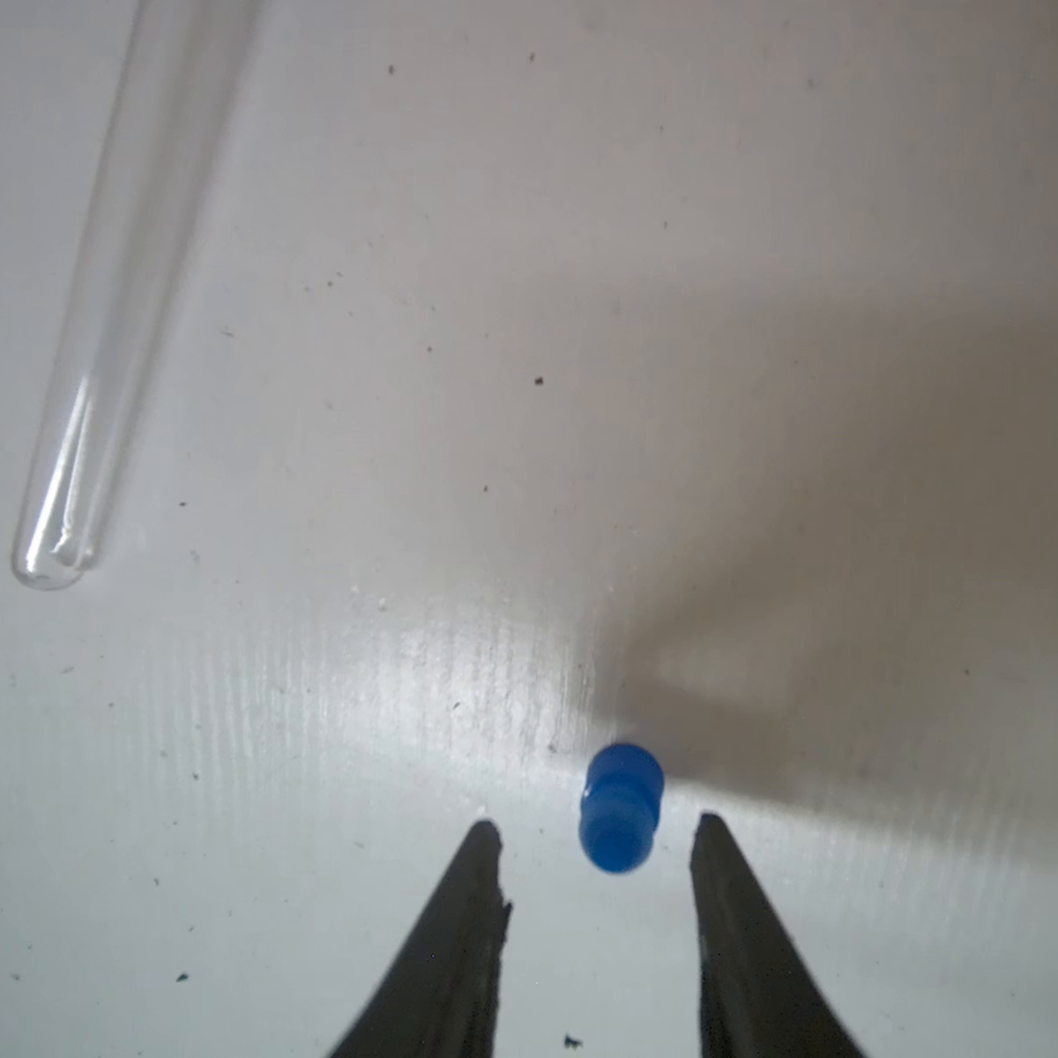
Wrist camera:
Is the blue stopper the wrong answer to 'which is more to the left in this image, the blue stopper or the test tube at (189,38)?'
yes
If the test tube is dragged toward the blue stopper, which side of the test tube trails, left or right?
left
